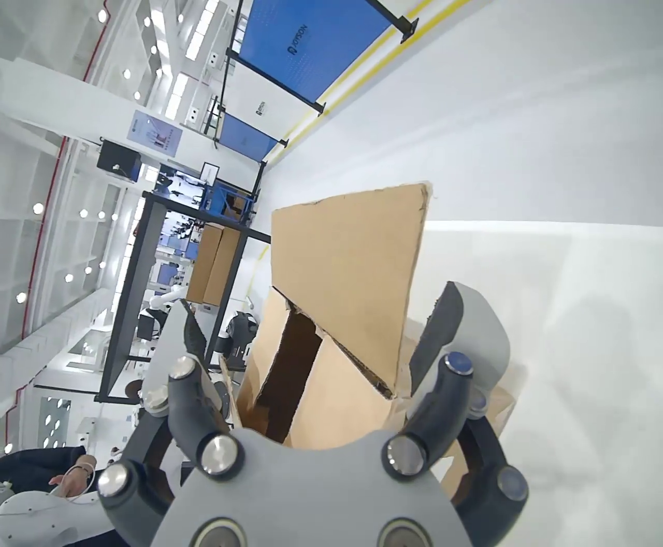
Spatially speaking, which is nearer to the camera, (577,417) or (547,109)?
(577,417)

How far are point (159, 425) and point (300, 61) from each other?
3074mm

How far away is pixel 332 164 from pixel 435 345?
2416 mm

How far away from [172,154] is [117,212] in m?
2.09

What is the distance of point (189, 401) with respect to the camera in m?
0.07

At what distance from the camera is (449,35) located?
4.463 feet

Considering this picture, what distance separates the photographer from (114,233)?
460.4 cm

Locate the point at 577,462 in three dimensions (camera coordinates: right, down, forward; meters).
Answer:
(0.196, 0.147, 0.177)

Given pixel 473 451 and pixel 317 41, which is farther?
pixel 317 41

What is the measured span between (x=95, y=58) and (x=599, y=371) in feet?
18.34

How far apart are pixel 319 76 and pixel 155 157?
261.7 cm

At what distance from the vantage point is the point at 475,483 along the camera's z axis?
0.209 ft

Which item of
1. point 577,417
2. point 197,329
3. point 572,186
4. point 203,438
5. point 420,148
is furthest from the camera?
point 420,148

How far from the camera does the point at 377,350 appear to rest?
16.0 cm

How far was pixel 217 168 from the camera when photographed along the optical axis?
12.231 ft

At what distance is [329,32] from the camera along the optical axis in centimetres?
192.5

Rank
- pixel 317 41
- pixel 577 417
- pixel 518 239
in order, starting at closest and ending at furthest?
pixel 577 417
pixel 518 239
pixel 317 41

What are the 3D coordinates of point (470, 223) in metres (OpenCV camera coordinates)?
(0.181, -0.062, 0.310)

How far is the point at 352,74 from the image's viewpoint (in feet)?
7.98

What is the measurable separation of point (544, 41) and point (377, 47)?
66.85 inches

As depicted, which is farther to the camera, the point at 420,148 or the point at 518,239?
the point at 420,148

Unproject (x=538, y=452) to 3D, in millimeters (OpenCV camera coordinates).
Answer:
(182, 153, 202)

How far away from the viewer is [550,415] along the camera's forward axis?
201mm
